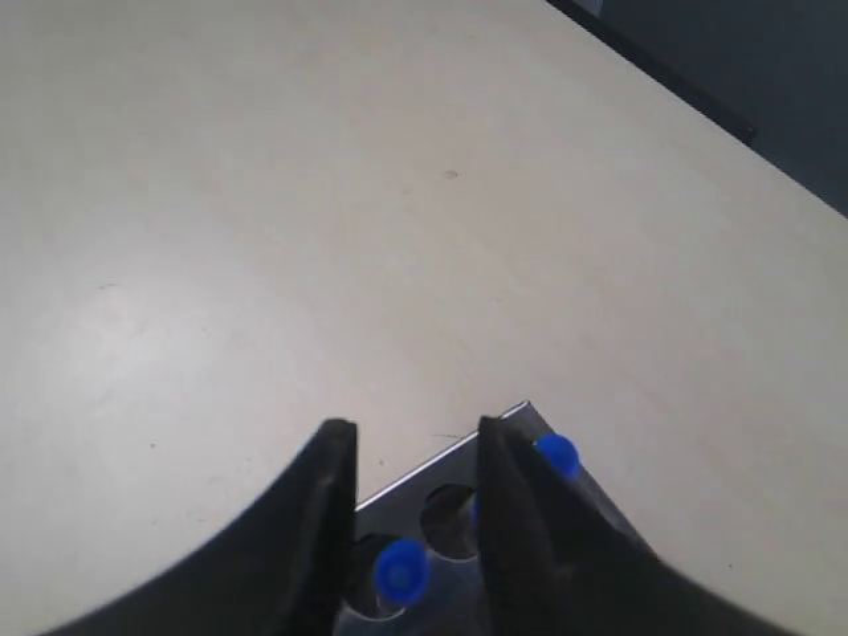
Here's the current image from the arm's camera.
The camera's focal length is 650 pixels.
Question: the tubes at x=400, y=571 less than 2.6cm from the end effector fingertips
Write 1 for yes and 0 for no.
Answer: 0

